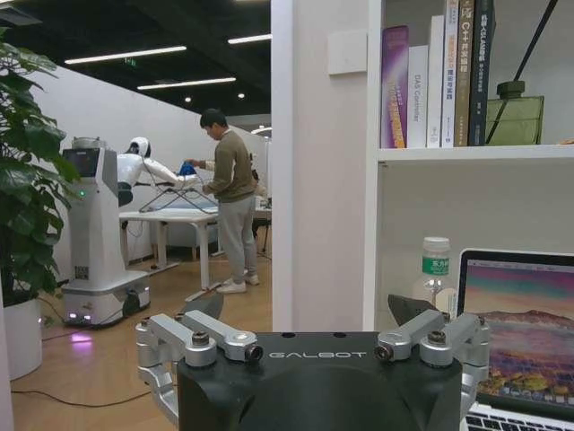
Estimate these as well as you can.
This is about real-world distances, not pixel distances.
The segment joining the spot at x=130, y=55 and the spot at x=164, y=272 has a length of 454 centimeters.
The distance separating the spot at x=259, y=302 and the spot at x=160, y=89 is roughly 550 centimeters.
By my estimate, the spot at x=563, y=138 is 67 centimeters from the camera.
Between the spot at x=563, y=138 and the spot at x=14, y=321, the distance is 239 centimeters.
